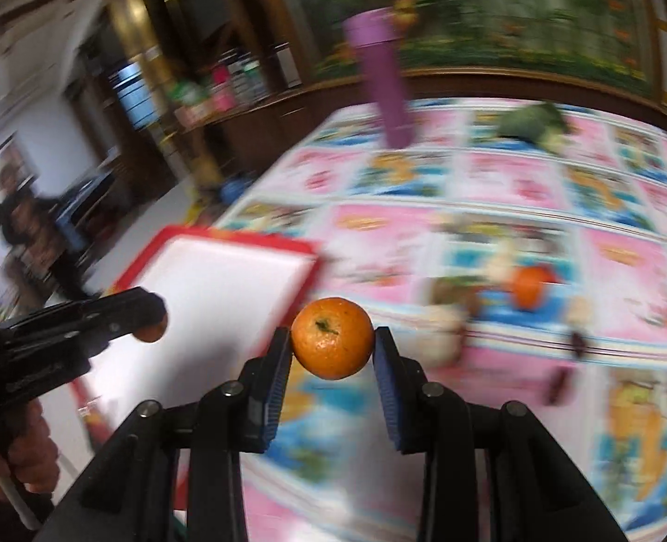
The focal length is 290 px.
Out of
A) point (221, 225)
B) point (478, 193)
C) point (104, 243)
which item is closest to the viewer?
point (478, 193)

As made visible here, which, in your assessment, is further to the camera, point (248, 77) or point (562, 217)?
point (248, 77)

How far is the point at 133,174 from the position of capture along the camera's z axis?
295.3 cm

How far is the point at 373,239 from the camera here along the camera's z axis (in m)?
0.286

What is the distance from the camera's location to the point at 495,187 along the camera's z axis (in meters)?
0.288

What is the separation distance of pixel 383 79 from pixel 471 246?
0.899 feet

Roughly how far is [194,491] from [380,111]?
45.9 cm

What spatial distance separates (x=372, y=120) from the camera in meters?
0.522

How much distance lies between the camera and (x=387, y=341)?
10.5 centimetres

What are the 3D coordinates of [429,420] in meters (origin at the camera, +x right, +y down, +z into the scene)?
(0.026, 0.041, 0.068)

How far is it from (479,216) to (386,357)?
0.762ft

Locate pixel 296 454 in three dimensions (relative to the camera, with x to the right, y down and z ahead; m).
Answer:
(-0.024, 0.123, 0.161)

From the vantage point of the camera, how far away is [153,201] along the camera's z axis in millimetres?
3221

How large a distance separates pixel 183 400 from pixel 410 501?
19.1 cm

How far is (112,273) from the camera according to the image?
7.142 ft

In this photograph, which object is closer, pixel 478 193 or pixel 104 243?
pixel 478 193

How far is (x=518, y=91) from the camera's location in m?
0.821
